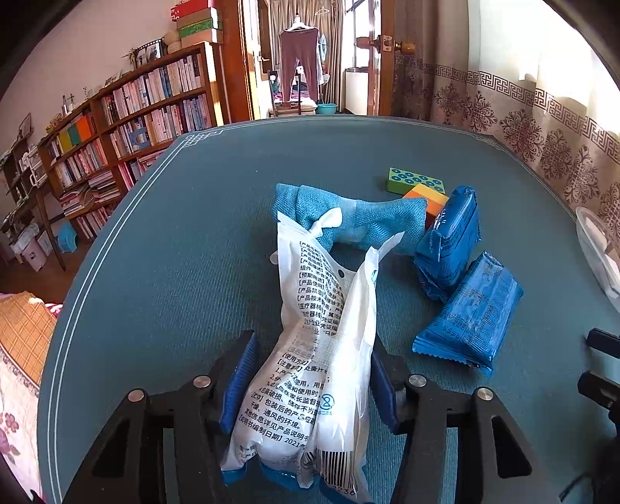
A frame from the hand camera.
### Estimate depth: the spot at <479, 335>. In m, please. No need to be exact.
0.10 metres

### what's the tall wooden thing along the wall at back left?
a bookcase full of books

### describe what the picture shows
A black two-fingered gripper is at a white packet with printed Chinese text over a dark teal table that also holds two blue packets, a rolled blue cloth and green and orange blocks, with bookshelves and a curtained window behind.

### Which would the camera see as farther away: the white printed pouch near <322, 349> or the spot at <395, 113>?
the spot at <395, 113>

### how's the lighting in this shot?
bright daylight, overexposed near the window

### Kindly provide the distance between the spot at <131, 296> and the white printed pouch near <322, 349>. In m, please. No need to be exact.
0.16 metres

### Report the depth value at the spot at <131, 296>. In m, please. No need to be exact.
0.15 metres

